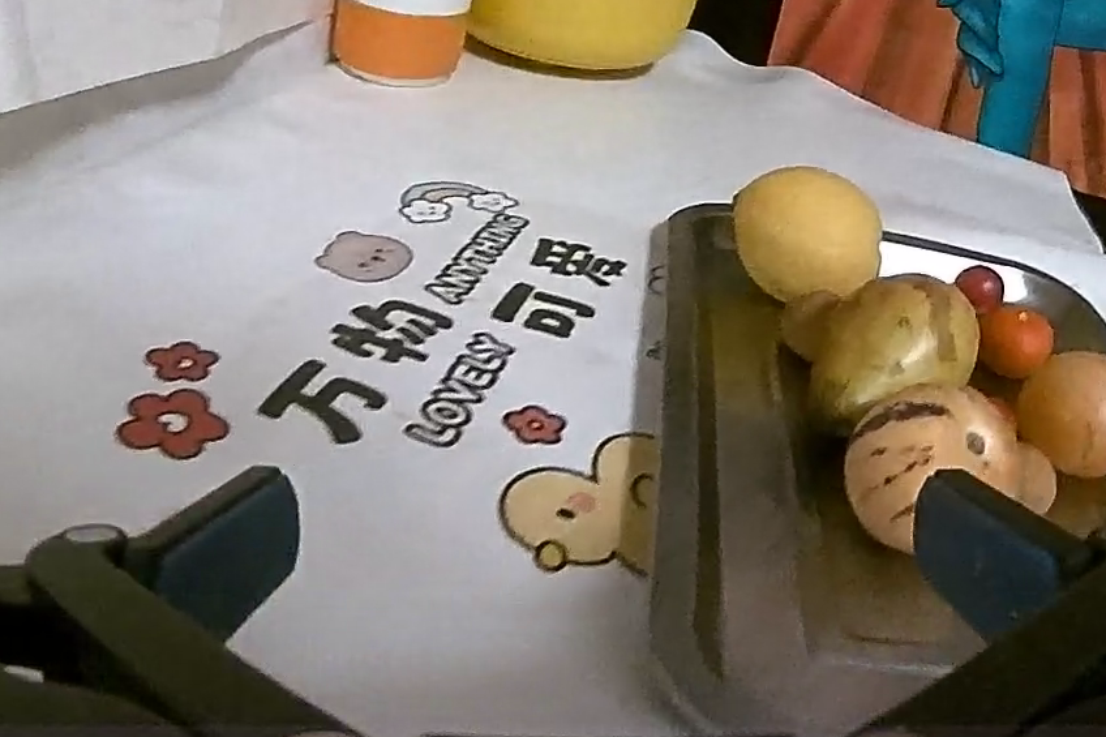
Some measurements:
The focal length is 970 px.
Can you estimate how wide the tan round fruit at pixel x=804, y=223 actually is? Tell me briefly.
Answer:
Roughly 6.0 cm.
What is the Euclidean distance between the metal tray at pixel x=789, y=624 and the tan round fruit at pixel x=804, y=223? Tell me briefly.
Answer:
Straight line: 18.1 cm.
The round tan-brown fruit at pixel x=1079, y=406 or the tan round fruit at pixel x=804, y=223, farther from camera? Tell me briefly.
Answer:
Farther: the tan round fruit
